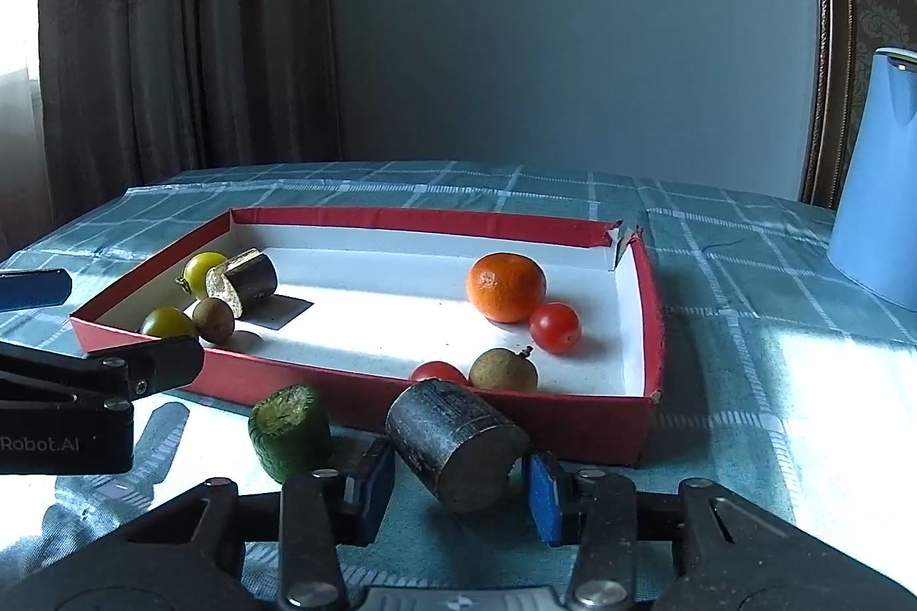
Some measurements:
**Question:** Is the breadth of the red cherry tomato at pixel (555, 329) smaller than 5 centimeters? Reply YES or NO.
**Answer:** YES

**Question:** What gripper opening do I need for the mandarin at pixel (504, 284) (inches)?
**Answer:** 1.7 inches wide.

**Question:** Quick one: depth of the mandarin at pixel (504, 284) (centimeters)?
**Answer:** Depth: 26.1 centimeters.

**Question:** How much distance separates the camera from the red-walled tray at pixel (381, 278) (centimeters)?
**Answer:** I'd say 32.4 centimeters.

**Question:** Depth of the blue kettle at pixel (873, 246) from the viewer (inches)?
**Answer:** About 12.5 inches from the camera.

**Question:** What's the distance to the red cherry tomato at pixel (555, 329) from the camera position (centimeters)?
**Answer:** Around 24.2 centimeters.

